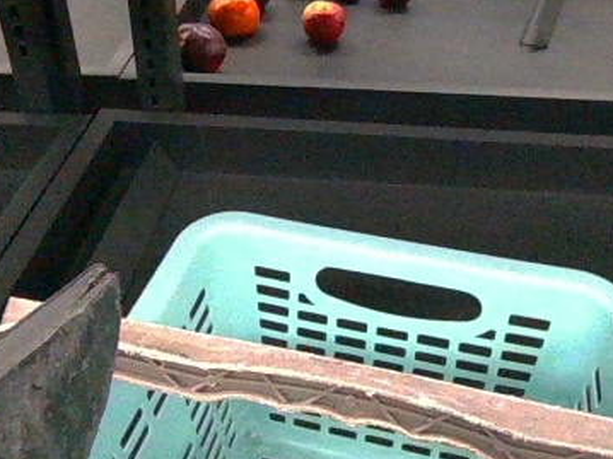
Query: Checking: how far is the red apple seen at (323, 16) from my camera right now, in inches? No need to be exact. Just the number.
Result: 47
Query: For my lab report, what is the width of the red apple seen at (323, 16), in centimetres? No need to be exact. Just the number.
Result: 8
